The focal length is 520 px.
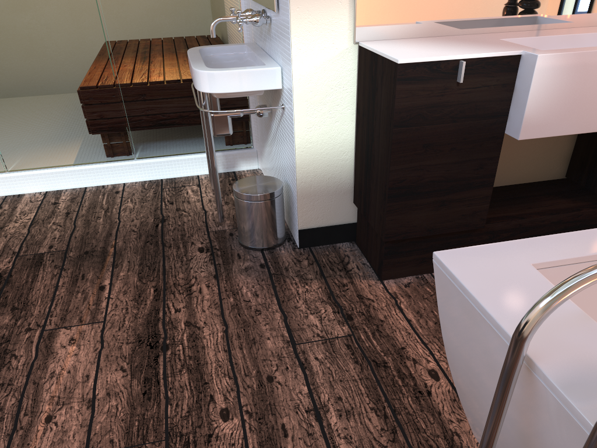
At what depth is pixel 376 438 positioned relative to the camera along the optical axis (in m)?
1.43

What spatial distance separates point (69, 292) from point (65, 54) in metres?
1.31

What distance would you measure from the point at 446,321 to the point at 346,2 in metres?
1.27

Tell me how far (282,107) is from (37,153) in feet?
5.10

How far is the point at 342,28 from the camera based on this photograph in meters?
1.84

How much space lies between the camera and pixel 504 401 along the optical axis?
75cm

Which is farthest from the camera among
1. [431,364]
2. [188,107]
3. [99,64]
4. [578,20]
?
[188,107]

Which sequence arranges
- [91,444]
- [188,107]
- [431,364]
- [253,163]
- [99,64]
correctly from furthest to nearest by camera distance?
[253,163]
[188,107]
[99,64]
[431,364]
[91,444]

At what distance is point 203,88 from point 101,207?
3.46ft

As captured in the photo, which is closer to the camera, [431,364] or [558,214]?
[431,364]

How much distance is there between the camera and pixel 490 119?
1.73m

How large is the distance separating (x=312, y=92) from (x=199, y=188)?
119 cm

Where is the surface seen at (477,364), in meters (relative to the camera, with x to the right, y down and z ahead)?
(0.32, 0.22, 0.94)

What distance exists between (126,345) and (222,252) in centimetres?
65

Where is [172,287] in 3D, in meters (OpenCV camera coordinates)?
(-0.50, 0.17, 2.07)

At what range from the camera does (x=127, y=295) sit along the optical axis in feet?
6.65

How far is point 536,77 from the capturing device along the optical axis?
63.0 inches

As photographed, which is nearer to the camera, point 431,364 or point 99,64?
point 431,364

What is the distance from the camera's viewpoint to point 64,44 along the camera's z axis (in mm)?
2585

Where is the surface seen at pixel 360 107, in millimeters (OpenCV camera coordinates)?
(232, -519, 1950)

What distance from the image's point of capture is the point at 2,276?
85.4 inches

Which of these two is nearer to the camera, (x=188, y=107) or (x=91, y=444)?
(x=91, y=444)

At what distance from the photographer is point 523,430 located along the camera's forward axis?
2.74 feet
